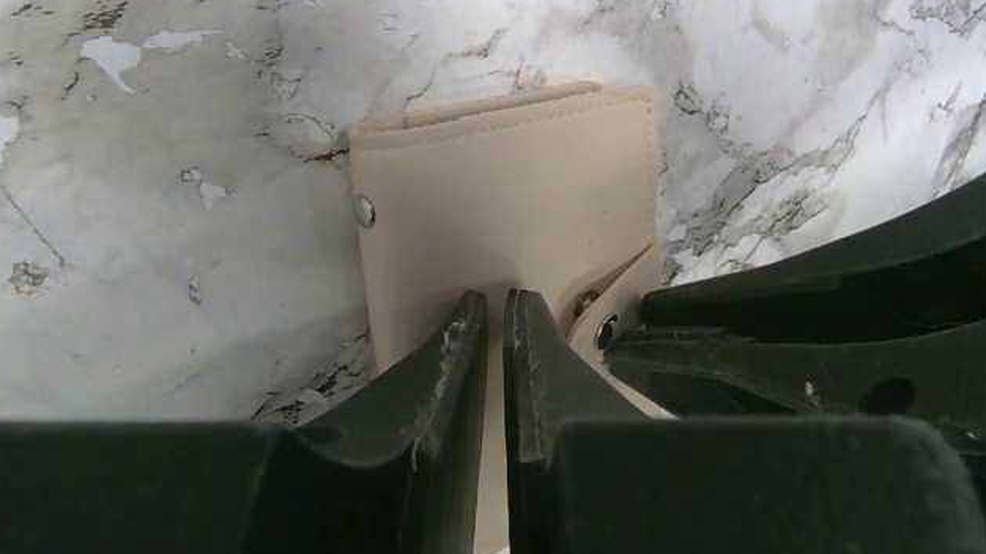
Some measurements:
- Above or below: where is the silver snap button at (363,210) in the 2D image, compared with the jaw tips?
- In the 2D image, the silver snap button at (363,210) is above the jaw tips.
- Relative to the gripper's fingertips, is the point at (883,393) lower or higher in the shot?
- In the shot, the point at (883,393) appears lower than the gripper's fingertips.
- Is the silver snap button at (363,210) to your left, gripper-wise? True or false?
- True
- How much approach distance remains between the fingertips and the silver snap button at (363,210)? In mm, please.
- 5 millimeters or so.
